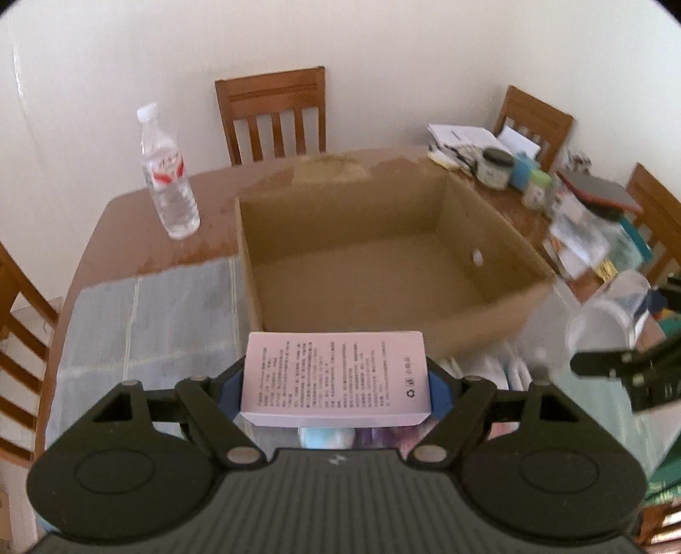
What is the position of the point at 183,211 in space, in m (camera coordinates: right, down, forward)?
(-0.238, -0.116, 0.442)

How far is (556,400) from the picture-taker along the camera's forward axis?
0.240 ft

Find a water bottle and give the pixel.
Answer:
(168, 183)

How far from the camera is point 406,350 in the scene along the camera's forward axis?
0.130 metres

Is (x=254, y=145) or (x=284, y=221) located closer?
(x=284, y=221)

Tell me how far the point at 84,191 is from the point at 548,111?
1914 millimetres

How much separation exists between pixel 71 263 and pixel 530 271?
1689mm

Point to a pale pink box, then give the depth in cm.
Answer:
(336, 377), 12.3 cm

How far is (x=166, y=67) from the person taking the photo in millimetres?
763

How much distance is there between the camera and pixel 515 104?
108.2 cm

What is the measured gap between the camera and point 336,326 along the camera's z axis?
13.95 inches

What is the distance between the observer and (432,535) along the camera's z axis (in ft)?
0.121

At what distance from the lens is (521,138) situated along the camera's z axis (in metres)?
1.081

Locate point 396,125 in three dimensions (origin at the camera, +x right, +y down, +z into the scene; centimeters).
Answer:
(25.0, -67.9, 120.3)

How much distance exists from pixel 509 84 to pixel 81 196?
1.984 meters

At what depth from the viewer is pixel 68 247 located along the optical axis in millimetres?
1054

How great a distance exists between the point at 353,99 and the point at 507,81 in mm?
816

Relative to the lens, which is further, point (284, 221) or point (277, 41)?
point (277, 41)

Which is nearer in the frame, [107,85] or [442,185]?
[442,185]
